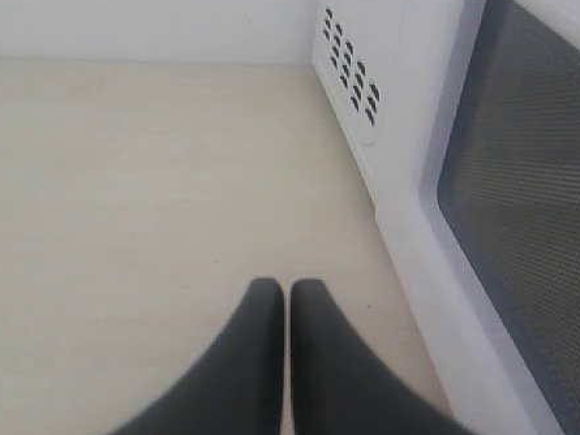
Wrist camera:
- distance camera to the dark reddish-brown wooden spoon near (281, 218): not in frame
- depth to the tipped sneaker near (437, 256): no tipped sneaker in this image
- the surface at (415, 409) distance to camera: 7 cm
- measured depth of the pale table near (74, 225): 43 cm
